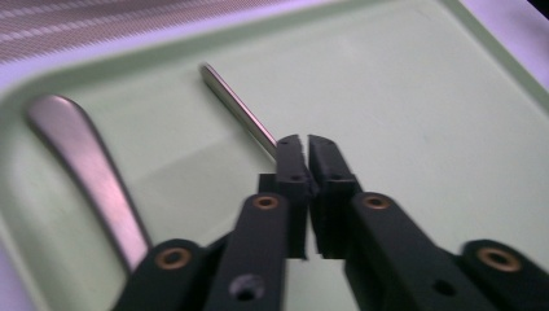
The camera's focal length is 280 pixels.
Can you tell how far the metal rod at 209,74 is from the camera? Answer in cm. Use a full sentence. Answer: The distance from the camera to the metal rod at 209,74 is 14.5 cm.
